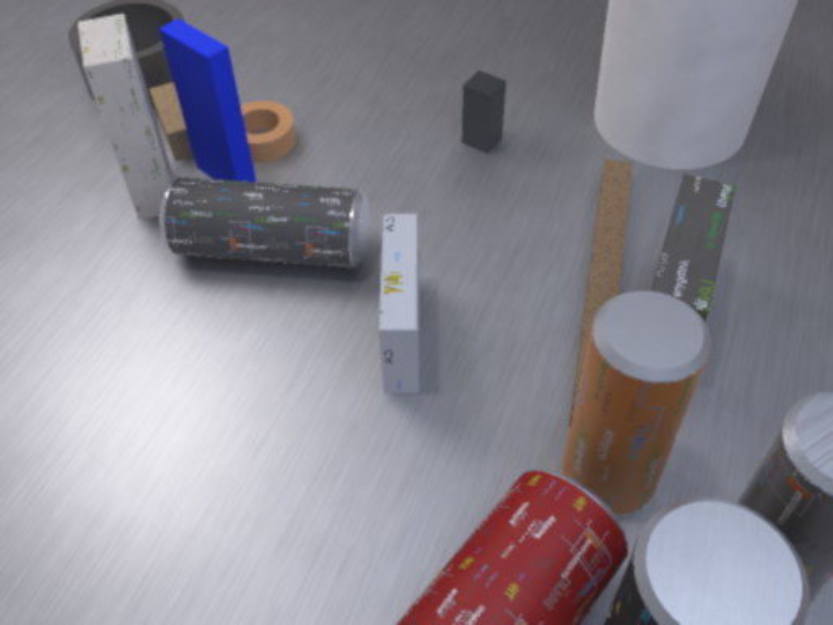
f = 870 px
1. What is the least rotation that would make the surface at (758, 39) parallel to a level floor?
88°
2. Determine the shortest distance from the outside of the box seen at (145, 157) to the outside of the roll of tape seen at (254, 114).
4.8 centimetres
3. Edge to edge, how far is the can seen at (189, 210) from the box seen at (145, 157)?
1.3 centimetres
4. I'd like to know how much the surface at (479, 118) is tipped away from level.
90°
